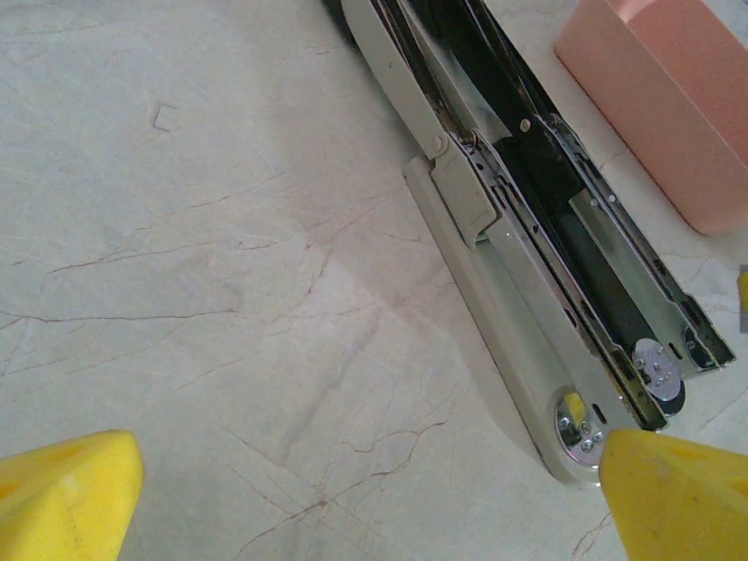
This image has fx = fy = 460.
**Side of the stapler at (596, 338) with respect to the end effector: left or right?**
Right.

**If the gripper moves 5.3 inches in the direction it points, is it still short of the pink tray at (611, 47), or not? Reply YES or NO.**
YES.

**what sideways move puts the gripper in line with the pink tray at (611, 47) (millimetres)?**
Right by 148 millimetres.

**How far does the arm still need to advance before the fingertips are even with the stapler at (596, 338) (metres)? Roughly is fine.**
Approximately 0.07 metres.

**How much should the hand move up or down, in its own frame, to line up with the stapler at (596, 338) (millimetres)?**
Down by 21 millimetres.

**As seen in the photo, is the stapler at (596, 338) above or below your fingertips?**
Above.

